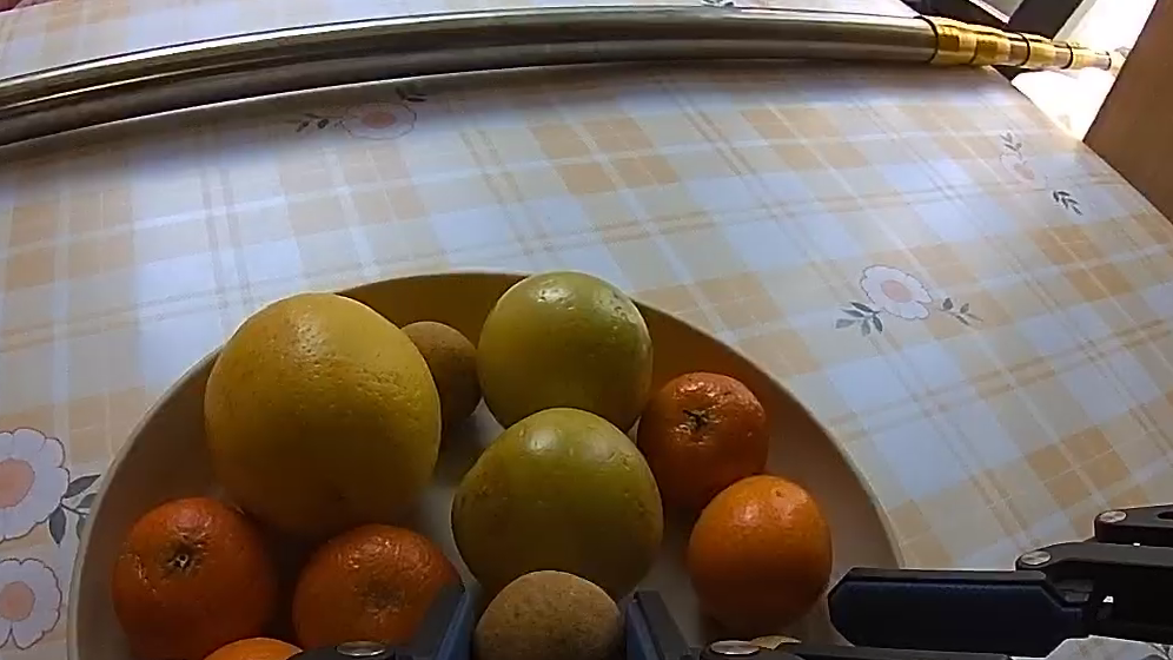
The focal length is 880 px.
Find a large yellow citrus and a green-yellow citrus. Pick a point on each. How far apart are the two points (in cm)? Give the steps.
Large yellow citrus: at (320, 411), depth ~ 17.9 cm
Green-yellow citrus: at (556, 502), depth ~ 18.2 cm
Offset in the image plane ~ 5.2 cm
Depth offset = 18.2 - 17.9 = 0.3 cm
Straight-line distance = sqrt(offset in the image plane**2 + depth offset**2) = sqrt(5.2**2 + 0.3**2) = 5.2 cm
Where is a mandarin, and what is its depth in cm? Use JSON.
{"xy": [759, 552], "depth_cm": 19.6}
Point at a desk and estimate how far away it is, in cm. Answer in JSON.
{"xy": [795, 217], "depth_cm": 33.7}
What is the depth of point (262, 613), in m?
0.175
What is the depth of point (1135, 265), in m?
0.366
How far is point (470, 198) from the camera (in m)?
0.315
